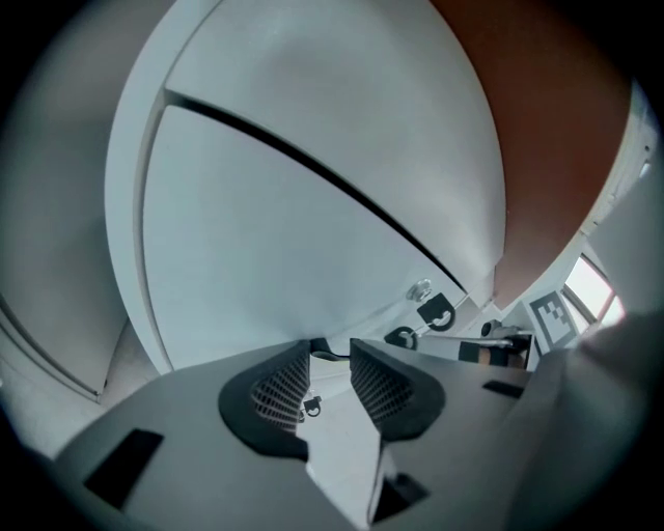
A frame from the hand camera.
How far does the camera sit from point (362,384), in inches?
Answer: 3.6 in
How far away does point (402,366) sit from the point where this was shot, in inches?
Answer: 2.5 in
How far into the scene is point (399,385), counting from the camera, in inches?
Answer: 2.3 in
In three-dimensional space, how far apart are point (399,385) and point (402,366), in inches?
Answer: 0.4 in
